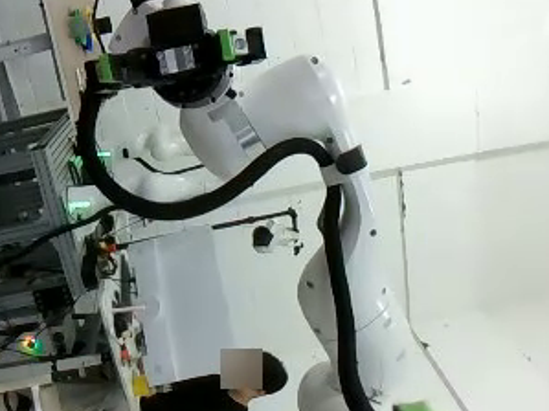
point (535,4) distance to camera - 13.5 feet.
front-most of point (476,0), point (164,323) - Point (164,323).
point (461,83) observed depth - 14.0 feet.
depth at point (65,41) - 7.4 feet.
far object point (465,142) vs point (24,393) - Point (465,142).
